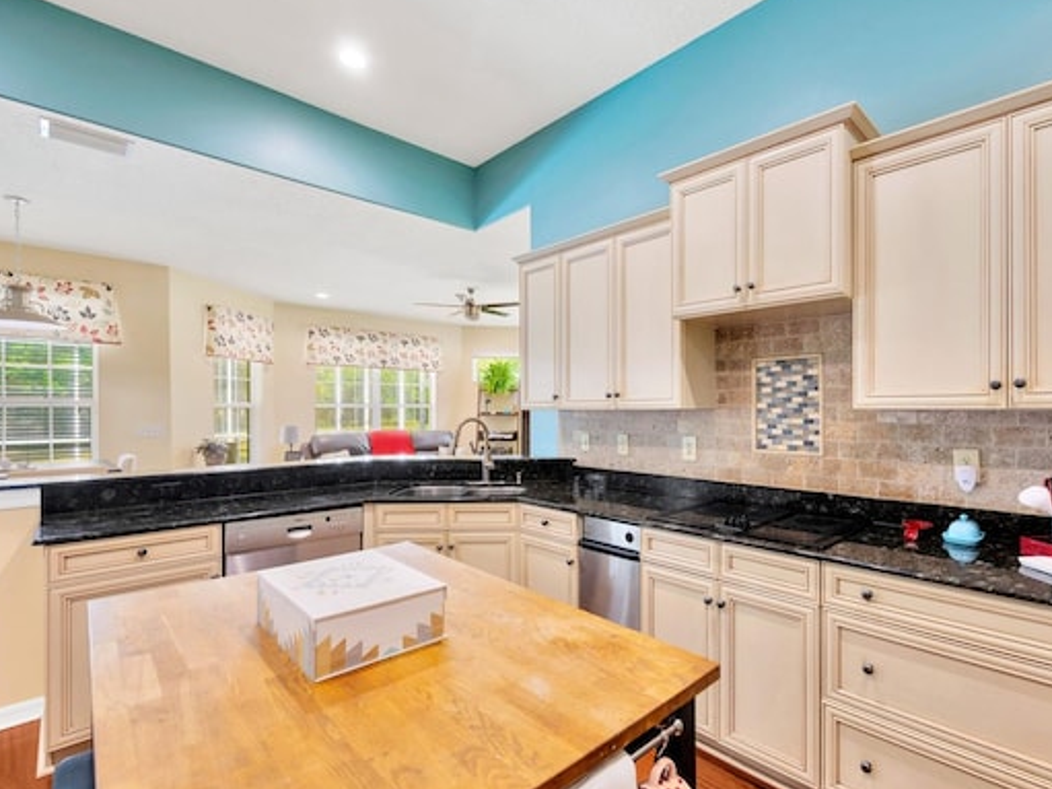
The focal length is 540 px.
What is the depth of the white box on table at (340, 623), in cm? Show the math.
Endpoints: (258, 623), (446, 586)
Actual size ≈ 38.1 cm
Size in pixels = sqrt((446 - 258)^2 + (623 - 586)^2) = 192 px
Distance = focal length * actual size / size in pixels = 540 * 38.1 / 192 = 107.2 cm
